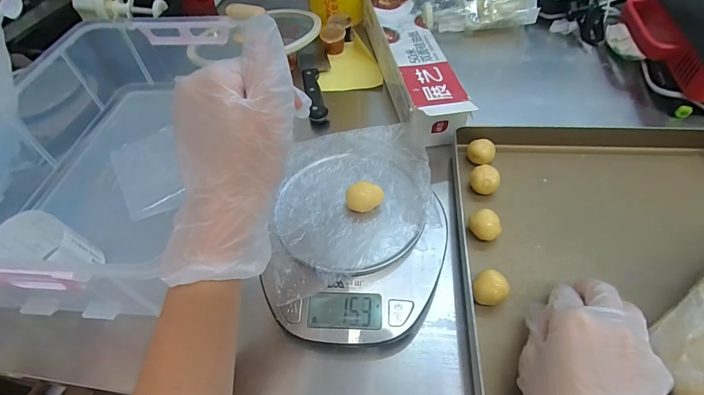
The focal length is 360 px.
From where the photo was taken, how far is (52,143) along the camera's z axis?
451 millimetres

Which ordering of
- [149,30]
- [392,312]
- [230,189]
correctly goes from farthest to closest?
[149,30]
[392,312]
[230,189]

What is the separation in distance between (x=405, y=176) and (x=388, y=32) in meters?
0.238

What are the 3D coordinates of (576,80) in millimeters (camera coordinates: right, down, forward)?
(304, -159, 488)

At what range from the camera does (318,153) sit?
0.375m

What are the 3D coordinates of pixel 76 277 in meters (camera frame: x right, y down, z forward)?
(-0.182, 0.053, 0.238)

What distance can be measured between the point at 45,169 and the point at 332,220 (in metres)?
0.363

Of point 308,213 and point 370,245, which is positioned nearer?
point 370,245

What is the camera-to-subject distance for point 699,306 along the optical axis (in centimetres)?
23.4

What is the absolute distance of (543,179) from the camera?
37.4cm

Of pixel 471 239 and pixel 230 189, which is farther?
pixel 471 239

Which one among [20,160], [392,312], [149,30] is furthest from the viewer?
[149,30]

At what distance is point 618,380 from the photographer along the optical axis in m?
0.195

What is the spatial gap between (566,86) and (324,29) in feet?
1.166

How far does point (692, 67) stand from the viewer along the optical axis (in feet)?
1.334

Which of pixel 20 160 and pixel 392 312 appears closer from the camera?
pixel 392 312

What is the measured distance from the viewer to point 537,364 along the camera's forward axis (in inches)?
8.64

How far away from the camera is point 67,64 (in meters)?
0.444

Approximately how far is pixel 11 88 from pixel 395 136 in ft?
1.342

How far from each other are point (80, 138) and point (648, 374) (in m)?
0.600

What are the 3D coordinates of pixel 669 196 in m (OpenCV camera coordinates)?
(0.309, -0.001, 0.350)

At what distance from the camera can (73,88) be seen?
479mm

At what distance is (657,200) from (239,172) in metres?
0.390
